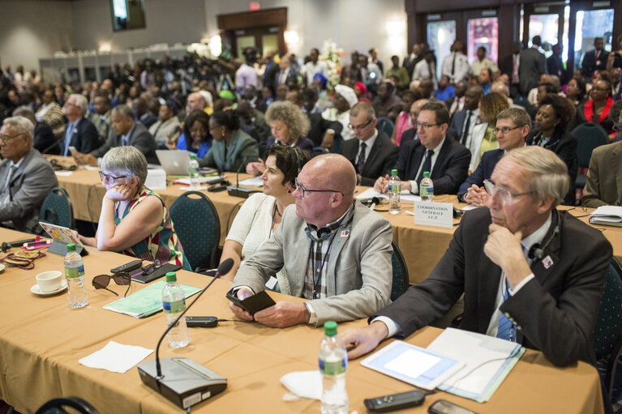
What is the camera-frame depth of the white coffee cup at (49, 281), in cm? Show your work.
Edge pixels: (35, 280), (62, 280)
True size across the line of sight ~ 11.8 cm
Size in pixels = 62 - 35 = 27 px
Focal length ~ 530 px
Distance from the camera = focal length * true size / size in pixels = 530 * 11.8 / 27 = 231.6 cm
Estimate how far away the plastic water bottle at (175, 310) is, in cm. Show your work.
Edge pixels: (171, 271), (178, 348)
True size across the line of sight ~ 26.9 cm
Size in pixels = sqrt((178 - 171)**2 + (348 - 271)**2) = 77 px
Distance from the camera = focal length * true size / size in pixels = 530 * 26.9 / 77 = 185.2 cm
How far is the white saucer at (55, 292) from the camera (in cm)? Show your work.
Edge pixels: (31, 292), (67, 286)
True size across the line of sight ~ 16.0 cm
Size in pixels = sqrt((67 - 31)**2 + (292 - 286)**2) = 36 px
Distance from the camera = focal length * true size / size in pixels = 530 * 16.0 / 36 = 235.6 cm
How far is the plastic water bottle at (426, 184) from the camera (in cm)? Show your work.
Edge pixels: (426, 170), (426, 201)
True size across the line of sight ~ 22.1 cm
Size in pixels = 201 - 170 = 31 px
Distance from the camera = focal length * true size / size in pixels = 530 * 22.1 / 31 = 377.8 cm
